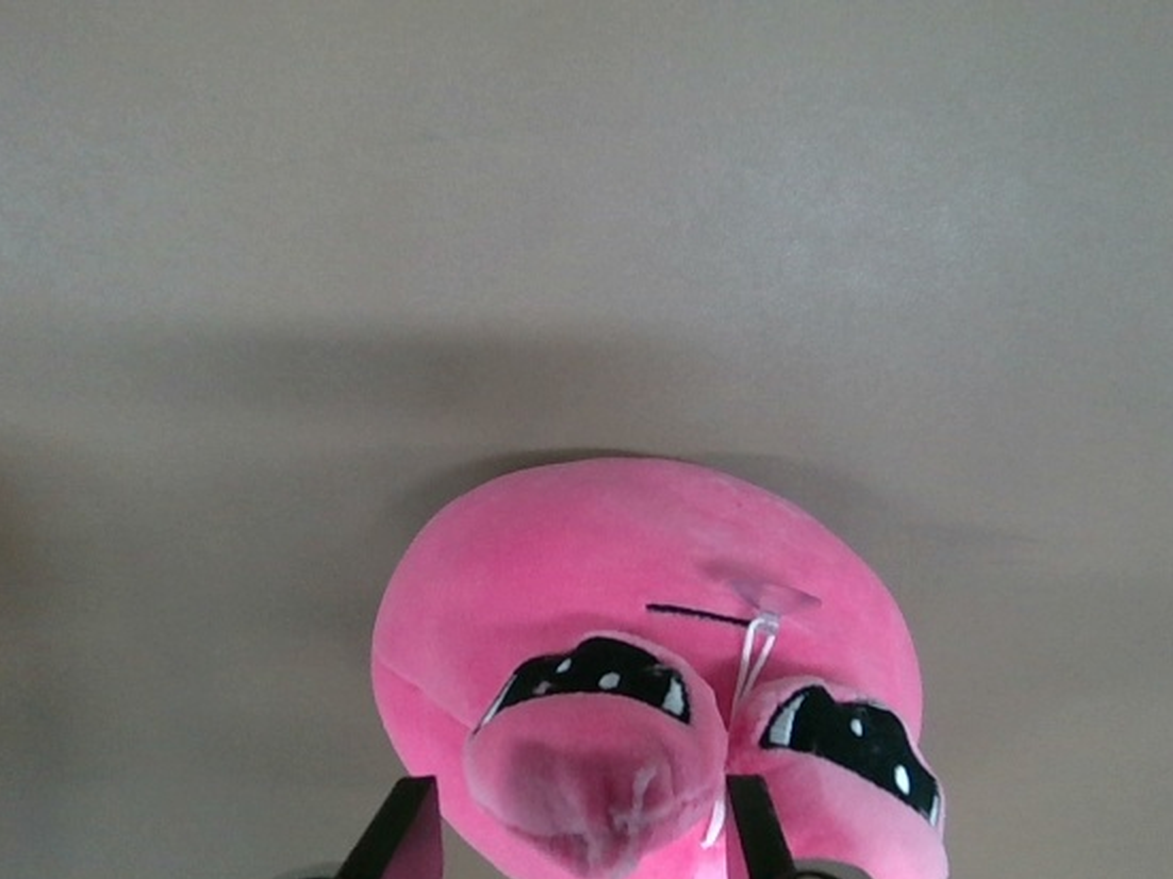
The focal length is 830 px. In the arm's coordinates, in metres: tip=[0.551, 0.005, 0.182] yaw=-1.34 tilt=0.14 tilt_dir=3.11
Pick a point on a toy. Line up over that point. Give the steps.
Toy: pixel (609, 633)
Going straight down, the gripper lands at: (580, 814)
Error right in the image ~ 0.004 m
Error up in the image ~ 0.021 m
Image right, in the arm's axes = (cos(yaw), sin(yaw)) = (cos(-1.34), sin(-1.34)) = (0.229, -0.973)
Image up, in the arm's axes = (-sin(yaw), cos(yaw)) = (0.973, 0.229)
Move = error right * image right + error up * image up = 0.004 * (0.229, -0.973) + 0.021 * (0.973, 0.229) = (0.021, 0.001) m
New position = tip + move = (0.551, 0.005) + (0.021, 0.001) = (0.572, 0.006) m
Length of the move = sqrt(0.021**2 + 0.001**2) = 0.021 m
Lined up to begin with (within 0.02 m)? 0.021 >= 0.02, so no
